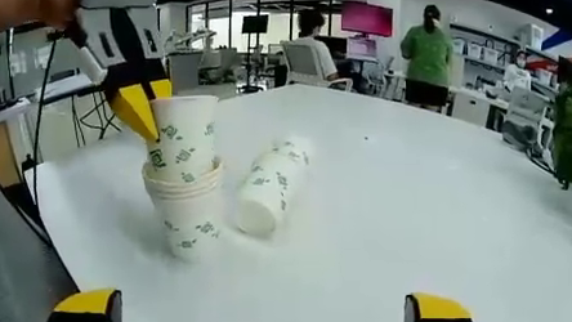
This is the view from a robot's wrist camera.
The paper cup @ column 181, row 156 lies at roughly 20.9 cm from the camera.
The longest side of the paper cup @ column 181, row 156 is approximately 6.8 cm.
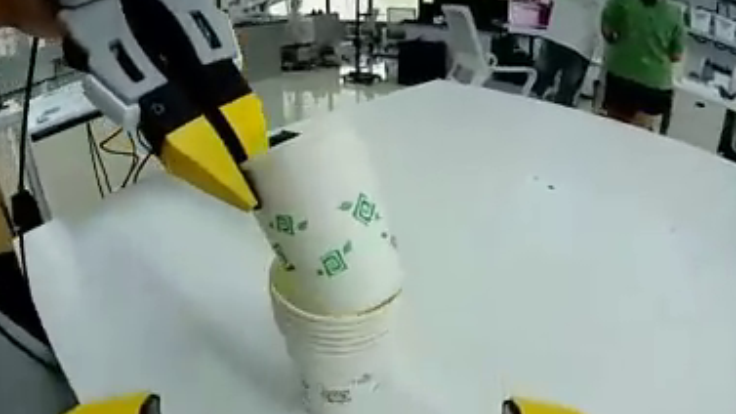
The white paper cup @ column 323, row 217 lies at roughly 17.9 cm from the camera.
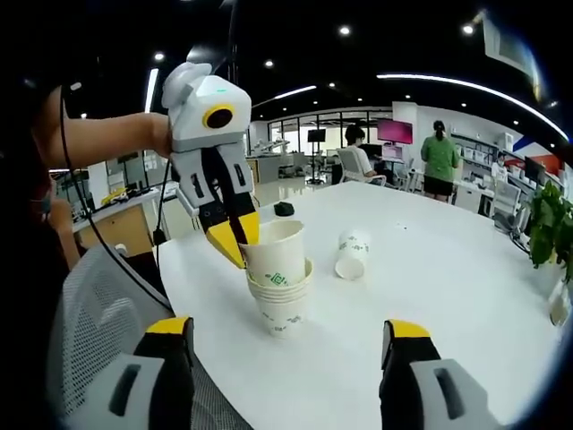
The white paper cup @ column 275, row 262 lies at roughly 16.7 cm from the camera.
